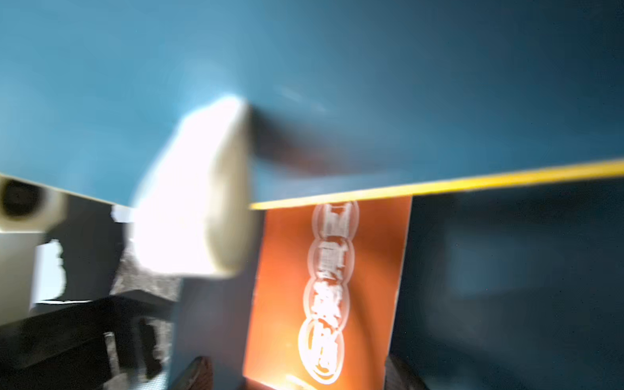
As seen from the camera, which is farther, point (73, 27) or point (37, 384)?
point (37, 384)

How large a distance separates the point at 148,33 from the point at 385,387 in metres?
0.11

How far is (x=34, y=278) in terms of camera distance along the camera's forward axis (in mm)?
123

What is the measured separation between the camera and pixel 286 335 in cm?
12.6

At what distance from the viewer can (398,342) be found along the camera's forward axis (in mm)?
112

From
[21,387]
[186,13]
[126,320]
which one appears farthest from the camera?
[126,320]

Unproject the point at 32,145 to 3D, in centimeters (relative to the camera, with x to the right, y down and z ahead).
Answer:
(-7.4, -1.2, 6.6)

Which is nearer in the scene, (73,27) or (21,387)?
(73,27)

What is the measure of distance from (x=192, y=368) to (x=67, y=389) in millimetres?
100

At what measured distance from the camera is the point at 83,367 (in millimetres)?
128

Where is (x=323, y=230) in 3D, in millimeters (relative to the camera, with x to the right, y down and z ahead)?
(5, 16, 128)

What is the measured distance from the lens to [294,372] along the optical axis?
121 millimetres

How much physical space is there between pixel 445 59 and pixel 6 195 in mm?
160

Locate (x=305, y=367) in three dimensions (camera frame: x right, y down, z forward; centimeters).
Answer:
(-0.3, 7.5, 11.9)

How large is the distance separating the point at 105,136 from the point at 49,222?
103 millimetres

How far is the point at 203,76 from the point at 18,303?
0.16m

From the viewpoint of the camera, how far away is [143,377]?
0.14 meters

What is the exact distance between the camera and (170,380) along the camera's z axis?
103 mm

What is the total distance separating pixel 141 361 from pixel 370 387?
128mm

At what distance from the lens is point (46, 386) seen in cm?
11.1

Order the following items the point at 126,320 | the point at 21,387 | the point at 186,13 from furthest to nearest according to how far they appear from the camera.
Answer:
the point at 126,320 → the point at 21,387 → the point at 186,13

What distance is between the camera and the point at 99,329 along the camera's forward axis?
14.3 centimetres

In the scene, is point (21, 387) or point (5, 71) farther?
point (21, 387)
